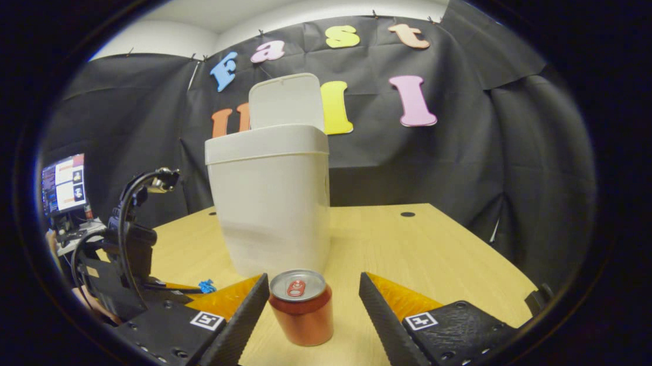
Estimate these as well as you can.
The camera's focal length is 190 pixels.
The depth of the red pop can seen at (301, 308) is 11.5 cm.
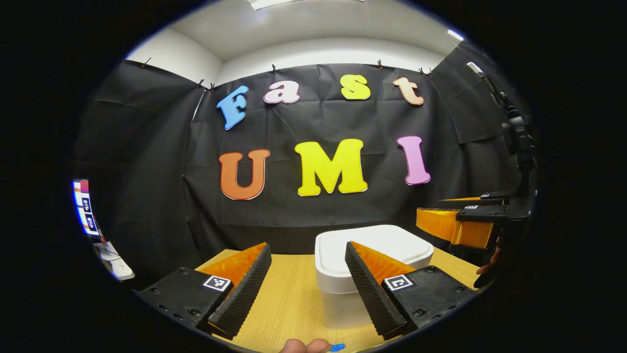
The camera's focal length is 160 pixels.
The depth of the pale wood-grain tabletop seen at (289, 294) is 37.6 cm.
